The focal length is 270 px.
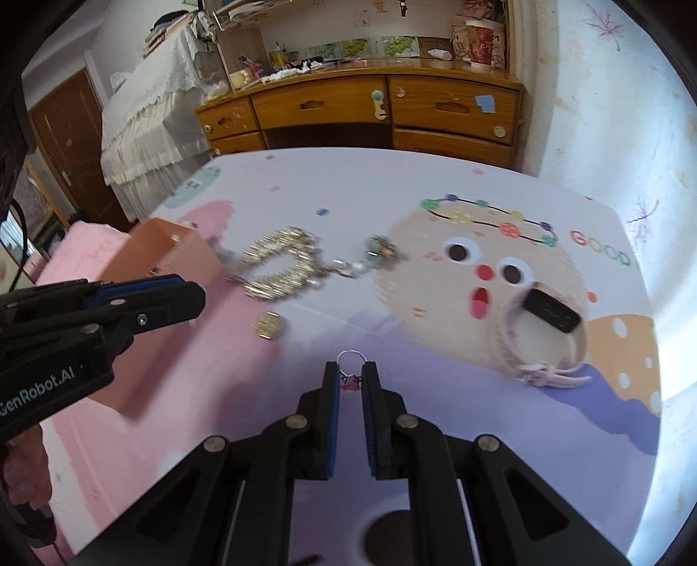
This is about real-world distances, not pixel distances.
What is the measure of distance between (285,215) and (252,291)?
0.094 meters

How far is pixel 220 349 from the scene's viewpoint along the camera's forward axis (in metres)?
0.172

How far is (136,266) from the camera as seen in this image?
23.1cm

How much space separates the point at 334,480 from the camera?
11.5cm

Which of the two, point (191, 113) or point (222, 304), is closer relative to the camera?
point (222, 304)

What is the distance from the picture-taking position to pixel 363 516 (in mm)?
102

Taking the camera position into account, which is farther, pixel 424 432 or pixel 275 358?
pixel 275 358

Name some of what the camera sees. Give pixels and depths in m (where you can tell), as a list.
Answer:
- pink-strapped watch (544,335): 0.138 m
- covered bed (144,130)
- dark pink charm (351,385): 0.129 m

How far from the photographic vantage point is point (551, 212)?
0.657 feet

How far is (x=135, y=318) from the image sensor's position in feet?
0.278

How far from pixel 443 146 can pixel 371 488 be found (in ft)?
2.469

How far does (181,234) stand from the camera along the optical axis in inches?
8.24

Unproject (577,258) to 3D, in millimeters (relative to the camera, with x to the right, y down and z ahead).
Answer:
(196, -36, 165)

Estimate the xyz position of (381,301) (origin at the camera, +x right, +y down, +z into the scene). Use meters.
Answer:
(0.021, 0.001, 0.174)

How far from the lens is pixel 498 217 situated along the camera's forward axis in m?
0.203

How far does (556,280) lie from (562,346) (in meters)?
0.057

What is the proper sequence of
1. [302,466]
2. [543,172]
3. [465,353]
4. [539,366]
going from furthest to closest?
[543,172] → [465,353] → [539,366] → [302,466]

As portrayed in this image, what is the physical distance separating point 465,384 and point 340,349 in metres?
0.077
